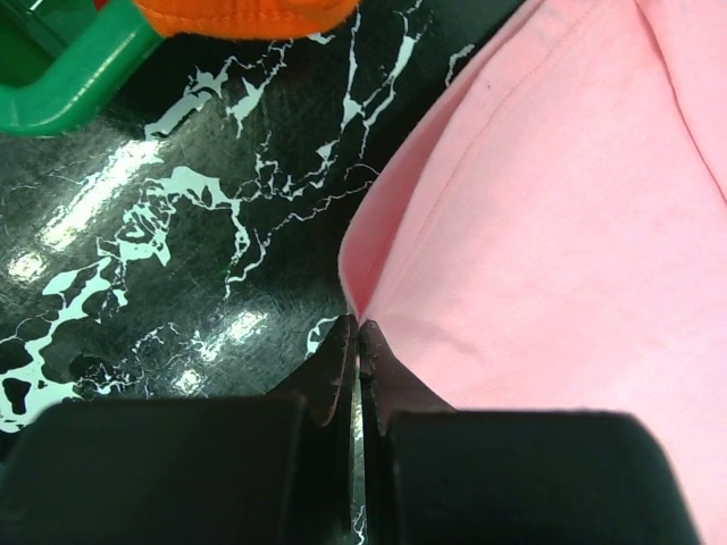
Operator: Check whether the distance from the camera to the surface at (352, 84) exceeds 30cm. (Y/N)
Robot: N.
Operator: Report the depth value at the surface at (523, 175).
Robot: 20.6cm.
Operator: Please report the distance between the lens and the surface at (395, 67).
Robot: 18.3cm.
